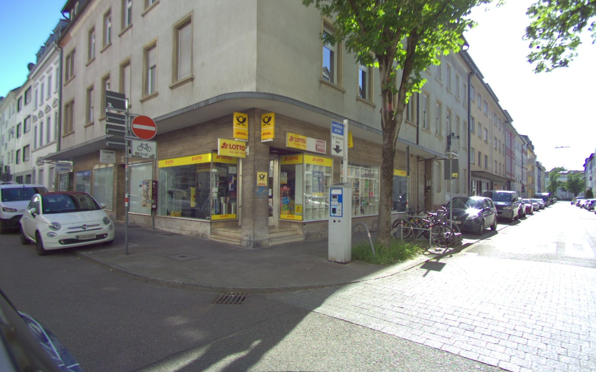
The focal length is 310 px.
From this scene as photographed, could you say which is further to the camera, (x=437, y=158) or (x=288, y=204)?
(x=437, y=158)

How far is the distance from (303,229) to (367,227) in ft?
9.70

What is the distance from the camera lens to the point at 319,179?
10114 millimetres

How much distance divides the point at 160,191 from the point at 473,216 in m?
12.3

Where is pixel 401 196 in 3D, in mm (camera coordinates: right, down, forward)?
(5412, 578, 15531)

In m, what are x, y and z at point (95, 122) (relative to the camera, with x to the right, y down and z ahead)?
(-10.71, -3.30, 16.77)

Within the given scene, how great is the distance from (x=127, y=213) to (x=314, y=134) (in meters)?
9.02

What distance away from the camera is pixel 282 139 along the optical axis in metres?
8.79

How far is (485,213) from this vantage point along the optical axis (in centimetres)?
1269

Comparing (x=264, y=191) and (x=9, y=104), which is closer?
(x=264, y=191)

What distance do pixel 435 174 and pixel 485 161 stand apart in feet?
57.5

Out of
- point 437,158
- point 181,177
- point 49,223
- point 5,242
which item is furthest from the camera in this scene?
point 437,158

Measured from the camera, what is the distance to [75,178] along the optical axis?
22454 millimetres

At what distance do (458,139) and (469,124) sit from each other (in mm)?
5547

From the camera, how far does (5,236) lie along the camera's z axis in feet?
34.2

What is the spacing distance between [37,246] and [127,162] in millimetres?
6480

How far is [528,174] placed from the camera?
223ft

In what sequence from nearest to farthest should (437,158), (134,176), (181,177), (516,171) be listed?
(181,177) → (134,176) → (437,158) → (516,171)

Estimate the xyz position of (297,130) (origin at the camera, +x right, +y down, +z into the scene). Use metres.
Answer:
(0.12, -1.58, 9.28)

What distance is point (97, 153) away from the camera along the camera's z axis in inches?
637

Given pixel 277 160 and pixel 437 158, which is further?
pixel 437 158

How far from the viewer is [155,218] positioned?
1157 centimetres

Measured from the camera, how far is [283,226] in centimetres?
987
